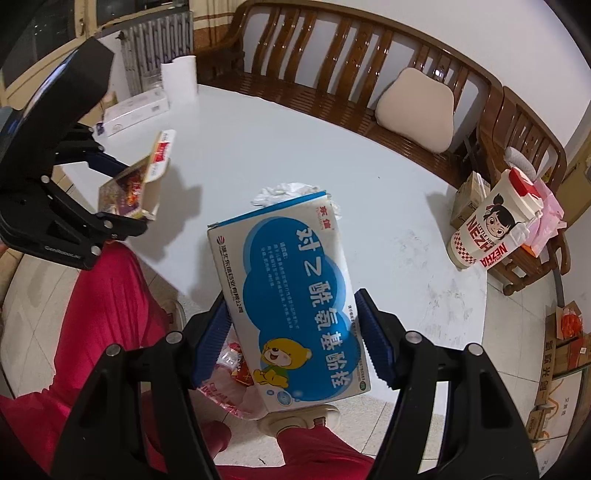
<question>Note to self: check how much farther the cushion seen at (x=415, y=115) is from the camera than the surface at (x=147, y=314). Tell me briefly.</question>
<answer>That's about 50.4 cm.</answer>
<question>Depth-wise, which is further back, the Nezha paper cup seen at (x=488, y=229) or the wooden bench seen at (x=369, y=74)? Tell me briefly.</question>
<answer>The more distant is the wooden bench.</answer>
<question>What is the distance between the pink plastic bag seen at (x=229, y=388) and the cushion seen at (x=415, y=115), measured point to point? Tell me briefly.</question>
<answer>Roughly 131.9 cm.</answer>
<question>Depth difference? the surface at (x=374, y=85) vs. the surface at (x=161, y=85). Tell me briefly.</question>
<answer>It's 51.5 cm deeper.</answer>
<question>Any idea how far the Nezha paper cup seen at (x=488, y=229) is from the paper roll seen at (x=180, y=79)? Tell me briefly.</question>
<answer>Somewhere around 73.9 cm.</answer>
<question>What's the 3D distance the surface at (x=461, y=256) to the wooden bench seen at (x=369, y=74)? Tell me briefly.</question>
<answer>I get 113.8 cm.</answer>
<question>I wonder if the paper roll seen at (x=180, y=79) is further away from the camera than the surface at (x=461, y=256). Write 1 for yes and 0 for no.</question>
<answer>1</answer>
<question>Range to the pink plastic bag seen at (x=229, y=388)? Tell me briefly.</question>
<answer>That's 49.7 cm.</answer>
